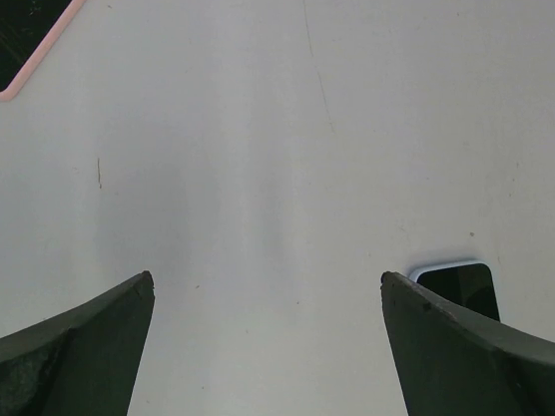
In the photo, the phone at (2, 33) is found to the left of the gripper.
Projected onto the approach axis, the distance from the fingertips to the phone at (2, 33) comes to 26 centimeters.
The lateral shift required before the jaws line up with the pink case at (9, 93) is 21 centimeters to the left.
Depth-wise, along the approach, the pink case at (9, 93) lies in front of the fingers by 21 centimeters.
